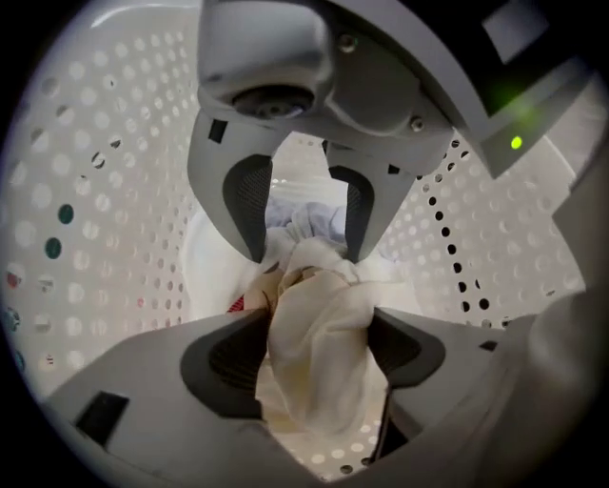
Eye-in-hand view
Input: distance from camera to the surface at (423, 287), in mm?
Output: Around 187 millimeters.
